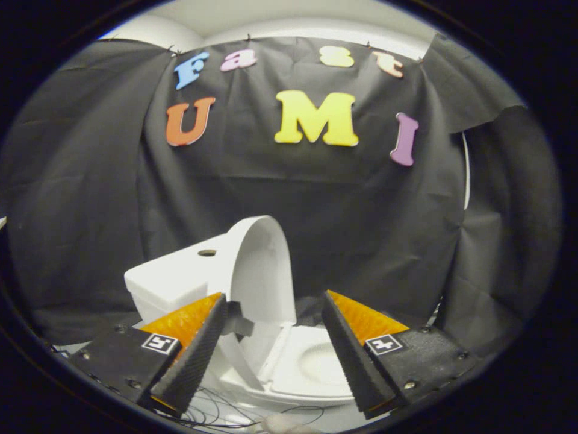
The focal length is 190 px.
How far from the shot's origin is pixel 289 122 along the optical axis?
0.630 metres

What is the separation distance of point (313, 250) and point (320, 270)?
9.9 centimetres

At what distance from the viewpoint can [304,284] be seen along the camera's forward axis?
713 mm

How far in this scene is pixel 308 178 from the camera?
2.189ft

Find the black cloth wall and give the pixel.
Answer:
(85, 198)

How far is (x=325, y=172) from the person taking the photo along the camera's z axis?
2.164 feet

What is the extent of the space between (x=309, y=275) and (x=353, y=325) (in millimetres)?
645

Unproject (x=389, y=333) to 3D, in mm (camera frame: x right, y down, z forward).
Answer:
(56, 72, 76)

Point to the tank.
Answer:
(176, 280)

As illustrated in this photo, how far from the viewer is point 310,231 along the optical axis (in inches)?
27.08

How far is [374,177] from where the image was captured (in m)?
0.649

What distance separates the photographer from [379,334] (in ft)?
0.253

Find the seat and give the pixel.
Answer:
(312, 364)

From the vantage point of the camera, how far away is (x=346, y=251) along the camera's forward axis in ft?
2.263

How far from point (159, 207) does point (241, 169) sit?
41.5 cm

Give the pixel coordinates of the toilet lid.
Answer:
(261, 265)

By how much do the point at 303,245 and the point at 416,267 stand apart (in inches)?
19.33

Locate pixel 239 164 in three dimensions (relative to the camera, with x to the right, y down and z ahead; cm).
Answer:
(-18.1, -22.4, 67.7)
